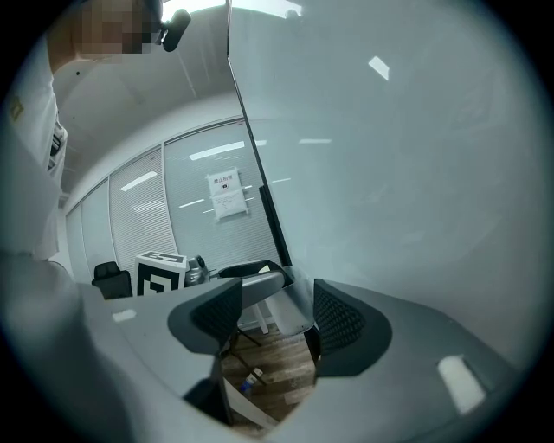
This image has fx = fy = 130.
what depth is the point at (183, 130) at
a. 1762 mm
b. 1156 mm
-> b
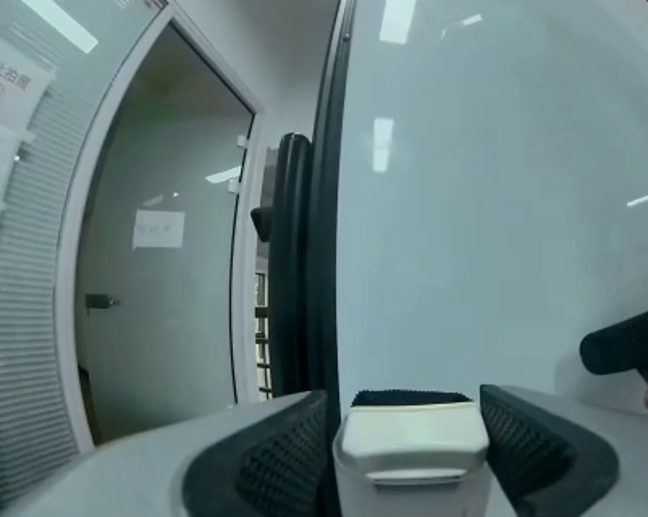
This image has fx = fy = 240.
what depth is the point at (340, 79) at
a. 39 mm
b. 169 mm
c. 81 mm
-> b
